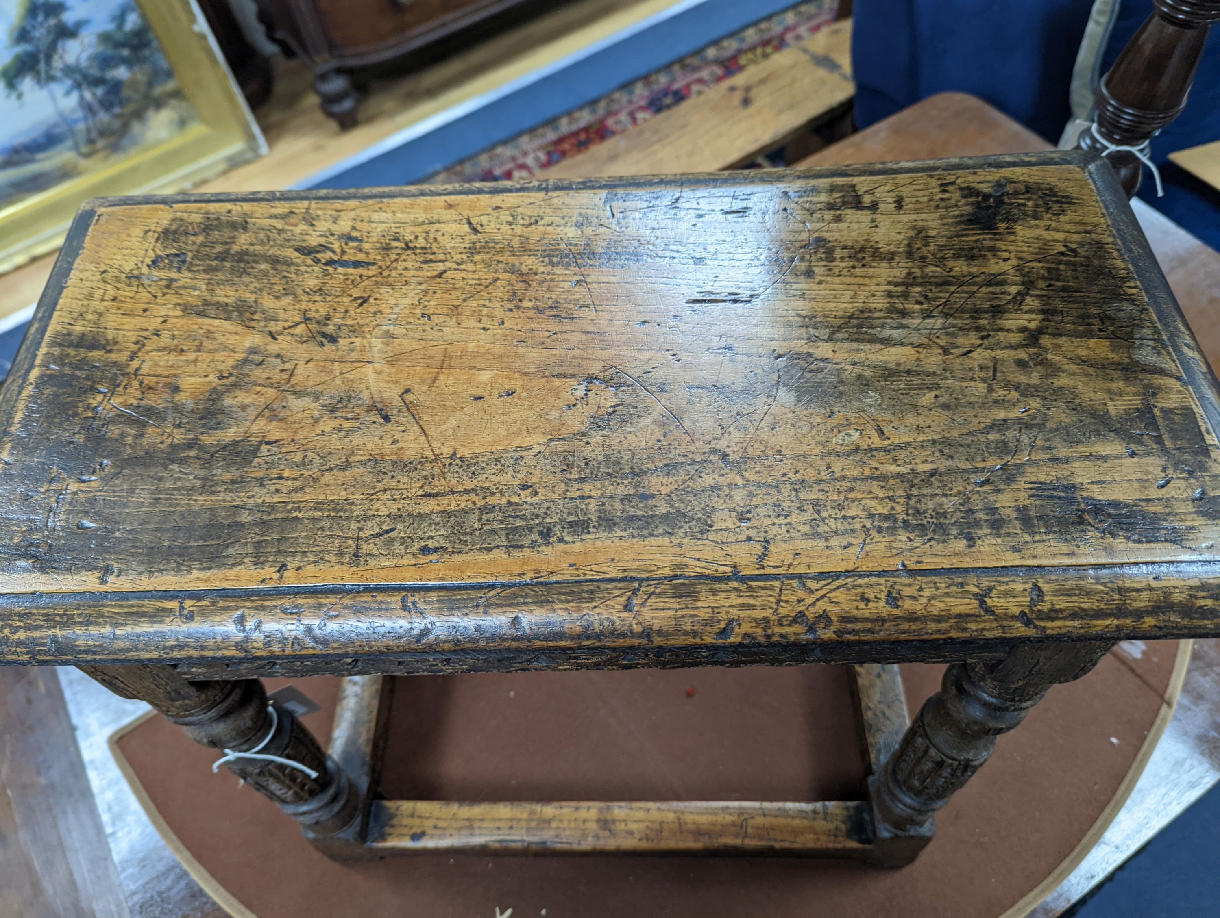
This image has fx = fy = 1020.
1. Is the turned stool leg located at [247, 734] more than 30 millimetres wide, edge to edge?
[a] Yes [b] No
a
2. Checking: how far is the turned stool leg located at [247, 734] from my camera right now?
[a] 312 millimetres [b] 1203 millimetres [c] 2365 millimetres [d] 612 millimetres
d
